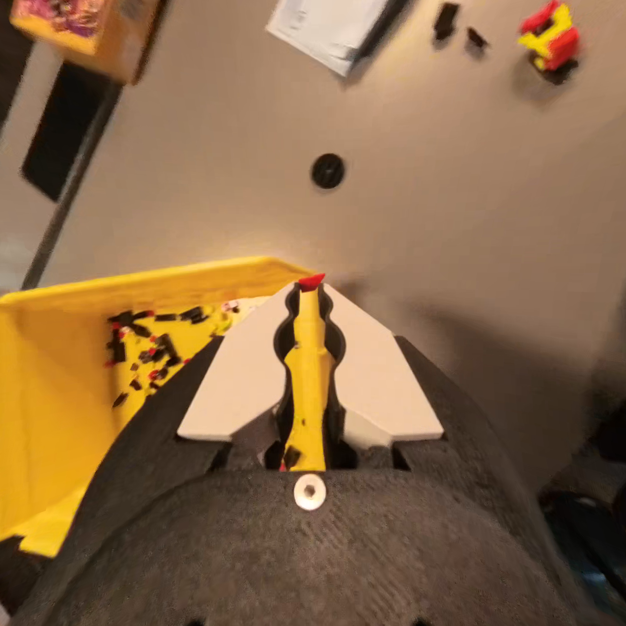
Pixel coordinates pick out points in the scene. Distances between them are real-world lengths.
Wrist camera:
Question: Length of the straight line joining the spot at [23, 483] and the spot at [40, 62]?
Answer: 51.3 cm or so.

Question: Length of the straight line joining the spot at [283, 163] and the spot at [131, 261]?
Answer: 21.4 cm or so.

Question: Length of the straight line joining the spot at [252, 18] and the spot at [595, 166]?
Answer: 34.0 cm or so.

Question: The spot at [595, 166] closer than the spot at [23, 483]?
Answer: yes

Question: Depth of the spot at [308, 106] from the viewer?
Answer: I'd estimate 25.4 cm.

Question: Which one is less deep in the scene, the spot at [131, 261] or the spot at [283, 163]?
Answer: The closer one is the spot at [283, 163].

Question: Along the viewing direction, how far away is the spot at [252, 18]?
Answer: Around 26.8 cm.

Question: What distance is the spot at [40, 62] from the camera at?
Answer: Looks like 35.1 cm.

